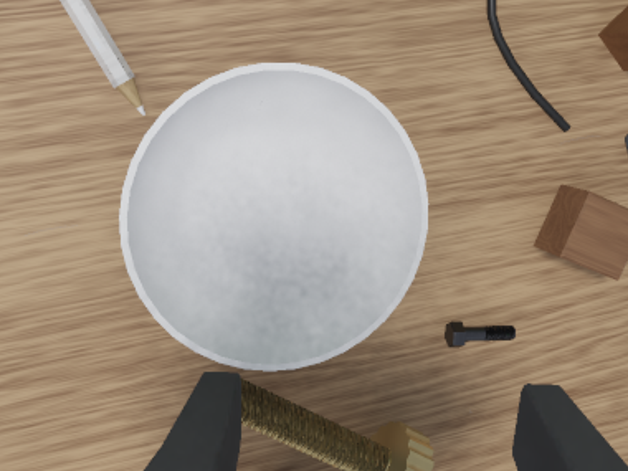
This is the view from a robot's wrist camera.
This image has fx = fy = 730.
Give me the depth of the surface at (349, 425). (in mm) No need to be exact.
381
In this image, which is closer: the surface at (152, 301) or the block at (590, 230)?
surface at (152, 301)
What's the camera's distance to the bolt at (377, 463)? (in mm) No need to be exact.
353
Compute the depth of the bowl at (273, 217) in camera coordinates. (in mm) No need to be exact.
345
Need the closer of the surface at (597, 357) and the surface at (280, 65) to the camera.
surface at (280, 65)
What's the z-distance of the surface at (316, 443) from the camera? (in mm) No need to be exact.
343
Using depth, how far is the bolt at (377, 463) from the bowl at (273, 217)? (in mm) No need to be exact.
130
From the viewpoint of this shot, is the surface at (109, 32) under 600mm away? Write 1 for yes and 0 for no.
1
